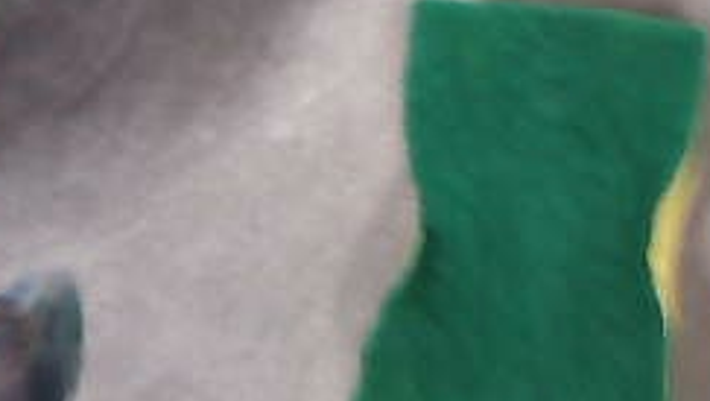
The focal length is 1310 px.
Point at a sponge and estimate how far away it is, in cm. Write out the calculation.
Pixel: (515, 355)
Opposite edges: (422, 228), (680, 263)
Size in the image = √((680 − 422)² + (263 − 228)²) = 260 px
Physical size ≈ 5.6 cm
Depth = focal length × physical size ÷ size in the image = 1310 × 5.6 ÷ 260 = 28.2 cm
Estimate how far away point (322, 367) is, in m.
0.306
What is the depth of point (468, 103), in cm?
28.1
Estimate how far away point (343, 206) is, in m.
0.314
